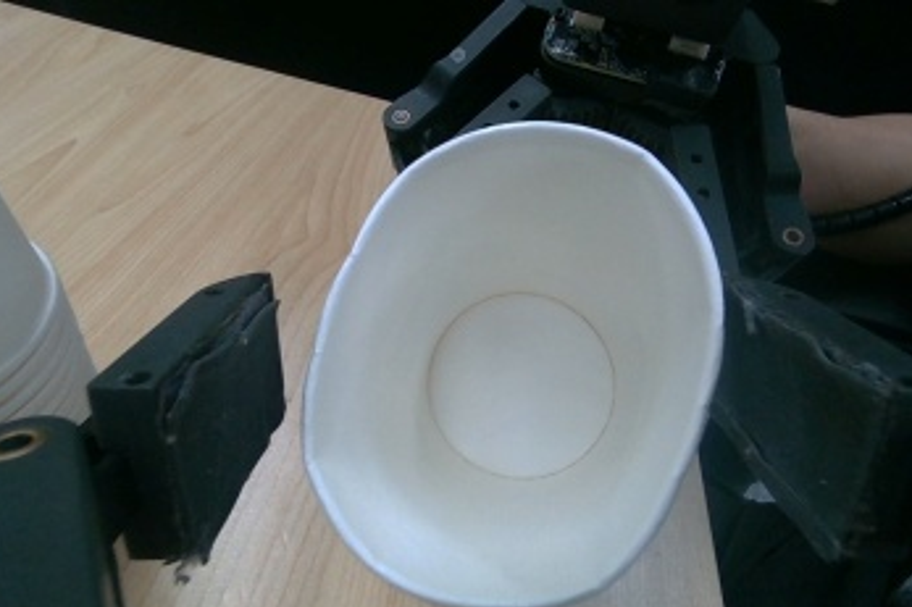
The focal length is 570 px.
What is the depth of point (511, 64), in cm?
17.0
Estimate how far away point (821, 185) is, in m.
0.269
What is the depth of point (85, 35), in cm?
43.2
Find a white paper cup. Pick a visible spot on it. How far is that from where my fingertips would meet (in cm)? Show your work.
Where the fingertips would meet: pixel (511, 348), depth ≈ 11.2 cm
White paper cup: pixel (516, 366), depth ≈ 12.3 cm
Ahead = object depth - fingertip depth = 12.3 - 11.2 = 1.1 cm
Right of the fingertips ≈ 0.2 cm
Down from the fingertips ≈ 0.5 cm
Total distance = √(ahead² + right² + down²) = √(1.1² + 0.2² + 0.5²) = 1.2 cm
